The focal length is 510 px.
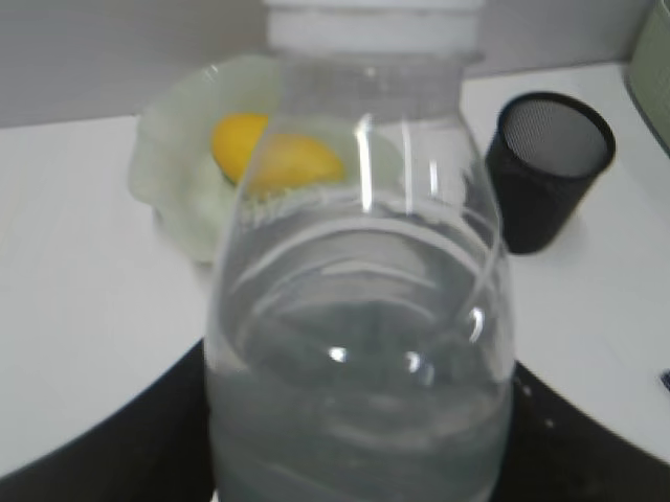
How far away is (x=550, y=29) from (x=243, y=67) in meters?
0.298

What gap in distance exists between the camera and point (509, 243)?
42.4cm

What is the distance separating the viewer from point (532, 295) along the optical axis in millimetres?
411

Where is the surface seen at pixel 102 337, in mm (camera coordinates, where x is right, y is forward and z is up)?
(-170, 378, -77)

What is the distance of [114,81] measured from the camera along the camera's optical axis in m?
0.463

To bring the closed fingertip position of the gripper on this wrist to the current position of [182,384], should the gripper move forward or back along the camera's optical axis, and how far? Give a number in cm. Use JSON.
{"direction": "back", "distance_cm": 2.7}

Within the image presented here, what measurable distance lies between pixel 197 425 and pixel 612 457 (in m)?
0.067

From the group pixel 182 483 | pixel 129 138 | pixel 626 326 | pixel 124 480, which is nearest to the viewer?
pixel 124 480

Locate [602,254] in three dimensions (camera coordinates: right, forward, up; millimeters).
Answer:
(224, 436, -19)

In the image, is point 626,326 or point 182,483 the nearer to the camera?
point 182,483

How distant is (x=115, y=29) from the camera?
0.423 metres

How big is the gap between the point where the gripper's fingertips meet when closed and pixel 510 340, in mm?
299

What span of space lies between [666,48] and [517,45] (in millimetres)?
130

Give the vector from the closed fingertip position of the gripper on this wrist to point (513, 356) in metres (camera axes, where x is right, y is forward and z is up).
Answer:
(0.128, 0.261, -0.056)

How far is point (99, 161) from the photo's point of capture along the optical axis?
46.5cm

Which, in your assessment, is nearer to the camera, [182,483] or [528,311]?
[182,483]

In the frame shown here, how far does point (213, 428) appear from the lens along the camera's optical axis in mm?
102

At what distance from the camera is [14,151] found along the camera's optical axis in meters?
0.468

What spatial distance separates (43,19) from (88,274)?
0.656 ft

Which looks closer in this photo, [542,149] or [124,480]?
[124,480]

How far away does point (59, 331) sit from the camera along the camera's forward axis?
1.246 feet

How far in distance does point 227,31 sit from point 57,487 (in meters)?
0.438

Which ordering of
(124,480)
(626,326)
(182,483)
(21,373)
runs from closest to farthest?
(124,480) → (182,483) → (21,373) → (626,326)

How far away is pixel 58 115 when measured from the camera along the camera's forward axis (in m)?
0.481

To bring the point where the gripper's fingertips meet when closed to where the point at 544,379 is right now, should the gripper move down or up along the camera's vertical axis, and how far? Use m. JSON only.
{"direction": "down", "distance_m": 0.071}

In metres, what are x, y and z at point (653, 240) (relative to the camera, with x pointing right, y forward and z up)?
(0.273, 0.446, -0.007)

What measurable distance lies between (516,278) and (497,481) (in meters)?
0.343
